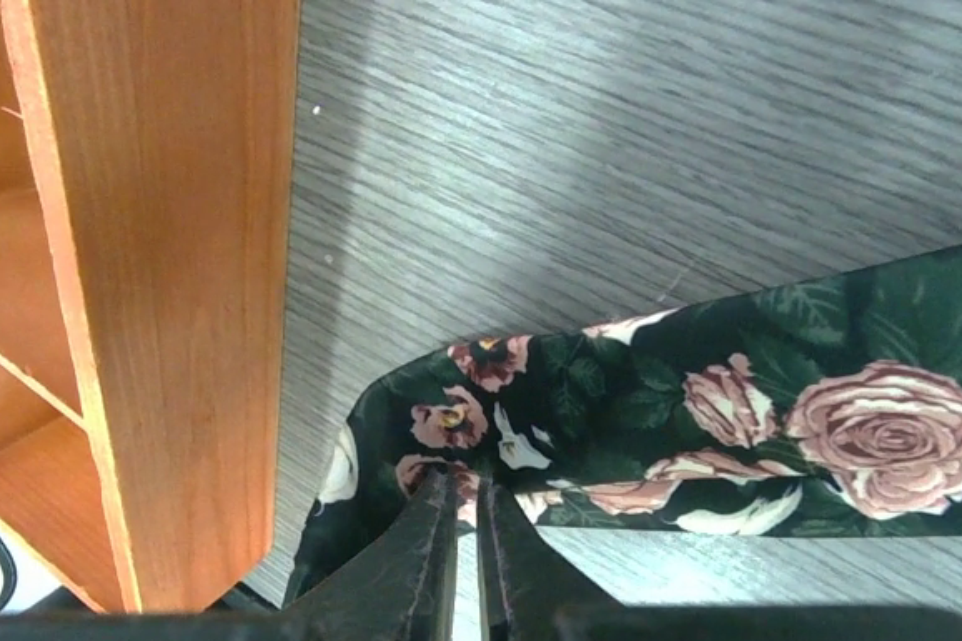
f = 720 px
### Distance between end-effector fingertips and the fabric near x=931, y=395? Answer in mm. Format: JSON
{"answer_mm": 86}

